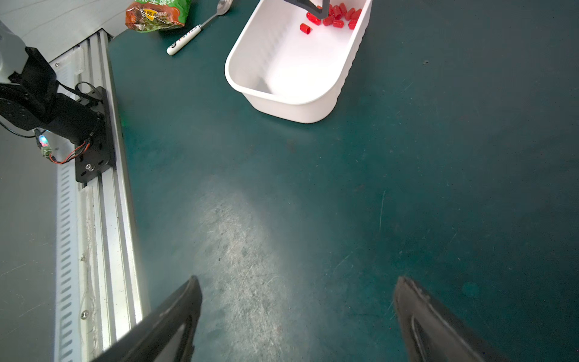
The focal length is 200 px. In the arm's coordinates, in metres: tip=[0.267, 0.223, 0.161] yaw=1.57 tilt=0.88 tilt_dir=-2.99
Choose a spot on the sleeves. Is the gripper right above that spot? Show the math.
Sleeves: pixel (336, 17)
Spot straight below the gripper: (318, 279)
Error right in the image ≈ 0.049 m
Error up in the image ≈ 0.387 m
Image right, in the arm's axes = (cos(yaw), sin(yaw)) = (cos(1.57), sin(1.57)) = (0.001, 1.000)
Image up, in the arm's axes = (-sin(yaw), cos(yaw)) = (-1.000, 0.001)
Move = error right * image right + error up * image up = 0.049 * (0.001, 1.000) + 0.387 * (-1.000, 0.001) = (-0.387, 0.049) m
Target = tip + move = (0.267, 0.223) + (-0.387, 0.049) = (-0.120, 0.272) m
Length of the move = sqrt((-0.387)^2 + 0.049^2) = 0.390 m
Lined up (within 0.02 m)? 0.390 >= 0.02, so no
